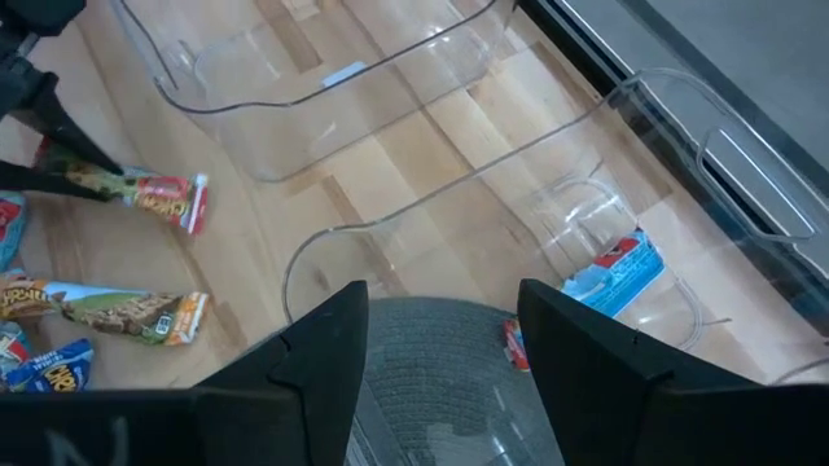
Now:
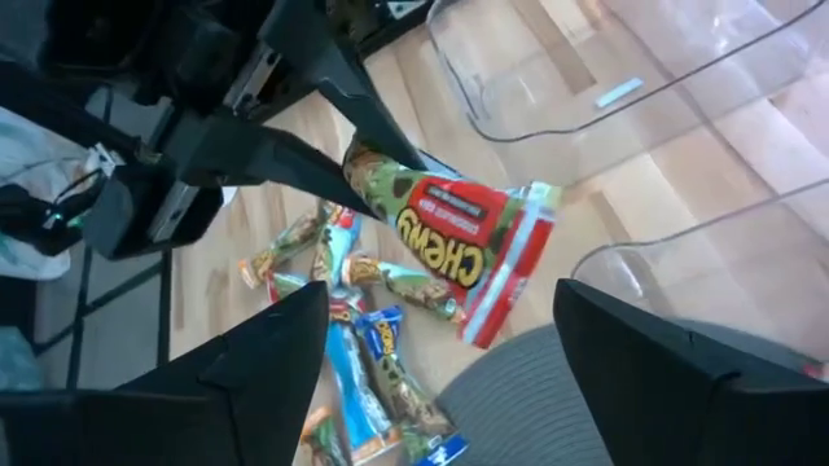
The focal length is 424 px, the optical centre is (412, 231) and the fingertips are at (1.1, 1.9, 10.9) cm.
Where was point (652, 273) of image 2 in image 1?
[383, 253]
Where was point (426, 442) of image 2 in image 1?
out of view
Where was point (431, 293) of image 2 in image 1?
[134, 313]
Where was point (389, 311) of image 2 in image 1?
[71, 348]
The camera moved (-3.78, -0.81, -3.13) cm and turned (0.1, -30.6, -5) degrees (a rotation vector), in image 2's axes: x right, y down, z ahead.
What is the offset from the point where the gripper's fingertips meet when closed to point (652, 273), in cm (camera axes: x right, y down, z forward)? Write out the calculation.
Same point in image 1: (383, 253)
Lens distortion: small, but the shift is too small to rely on once the turn is undone
Depth ≈ 30.4 cm
Right of the camera ≈ 17.4 cm
Down from the camera ≈ 3.1 cm
Offset = (right, down, depth) - fingertips = (17.4, 3.1, 30.4) - (1.1, 1.9, 10.9) = (16.3, 1.2, 19.5) cm
Between the fingers? no
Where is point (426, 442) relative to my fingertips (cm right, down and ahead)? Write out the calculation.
Same point in image 1: out of view, so can't triangulate
Depth ≈ 30.8 cm
Right of the camera ≈ 1.1 cm
Down from the camera ≈ 15.5 cm
Offset = (right, down, depth) - fingertips = (1.1, 15.5, 30.8) - (1.1, 1.9, 10.9) = (0.0, 13.6, 19.9) cm
Between the fingers? no
